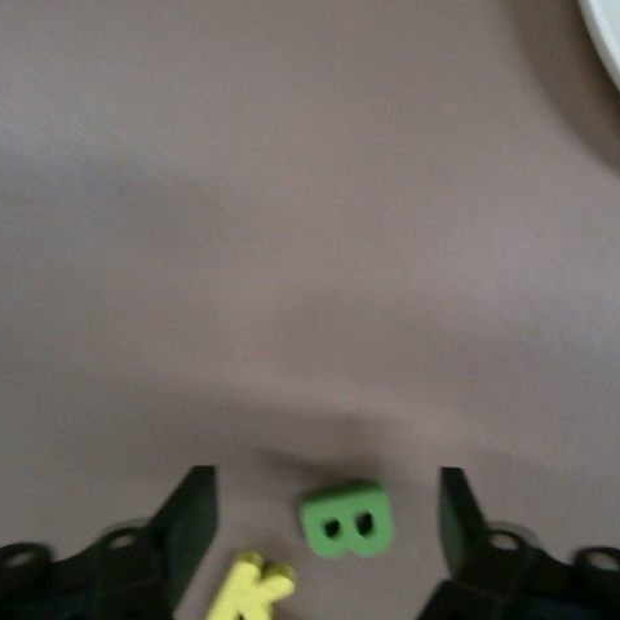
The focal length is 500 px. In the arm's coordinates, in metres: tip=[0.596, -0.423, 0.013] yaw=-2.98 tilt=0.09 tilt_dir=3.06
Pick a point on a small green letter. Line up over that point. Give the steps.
Small green letter: at (346, 517)
Spot straight below the gripper: (325, 480)
Error right in the picture ≈ 0.007 m
Error up in the picture ≈ -0.010 m
Picture right, in the arm's axes = (cos(yaw), sin(yaw)) = (cos(-2.98), sin(-2.98)) = (-0.987, -0.161)
Picture up, in the arm's axes = (-sin(yaw), cos(yaw)) = (0.161, -0.987)
Move = error right × picture right + error up × picture up = 0.007 × (-0.987, -0.161) + (-0.010) × (0.161, -0.987) = (-0.009, 0.009) m
Goal = tip + move = (0.596, -0.423) + (-0.009, 0.009) = (0.587, -0.414) m
Distance to move = √((-0.009)² + 0.009²) = 0.013 m
Lined up already (within 0.02 m)? 0.013 < 0.02, so yes
